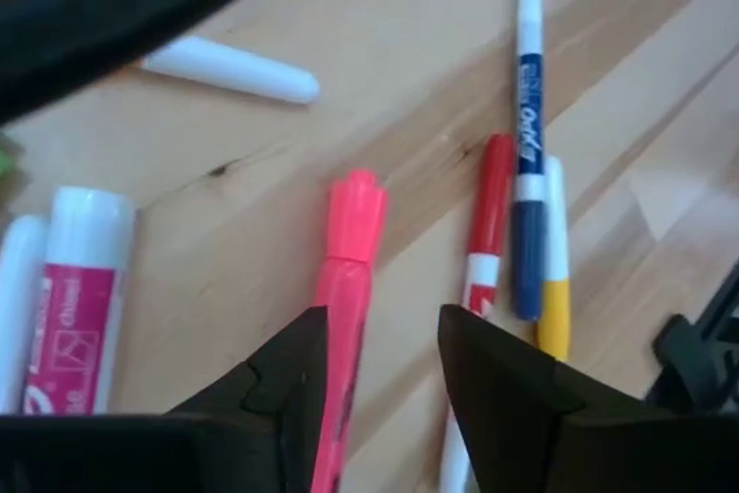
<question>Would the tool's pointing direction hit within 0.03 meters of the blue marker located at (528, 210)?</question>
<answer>Nope.</answer>
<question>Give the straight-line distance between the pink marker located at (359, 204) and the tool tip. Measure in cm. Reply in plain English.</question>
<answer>The distance separating the pink marker located at (359, 204) from the fingertips is 4.0 centimeters.</answer>
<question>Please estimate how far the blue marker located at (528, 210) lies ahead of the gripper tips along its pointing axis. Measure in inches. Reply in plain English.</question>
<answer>To be level with the blue marker located at (528, 210), the gripper must still advance 2.8 inches.</answer>
